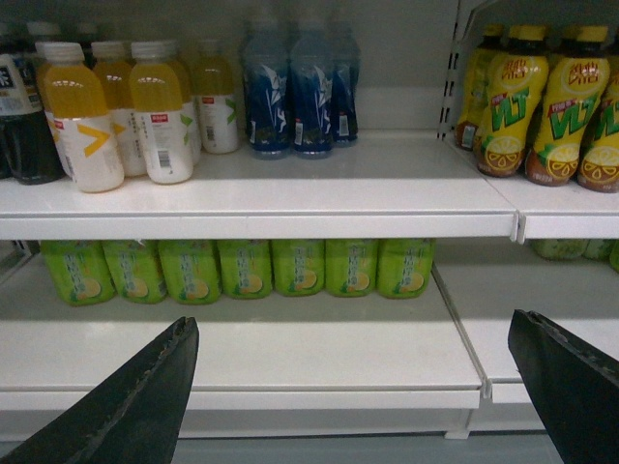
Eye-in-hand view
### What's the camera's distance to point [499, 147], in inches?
Somewhere near 22.5 in.

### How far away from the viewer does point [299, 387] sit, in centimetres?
The depth is 58.3 cm.

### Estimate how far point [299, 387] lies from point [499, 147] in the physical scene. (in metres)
I'd say 0.467 m.

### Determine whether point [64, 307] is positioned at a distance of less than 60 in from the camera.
Yep

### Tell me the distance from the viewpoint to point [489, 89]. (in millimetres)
Maybe 563 mm.

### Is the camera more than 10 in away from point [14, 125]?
Yep

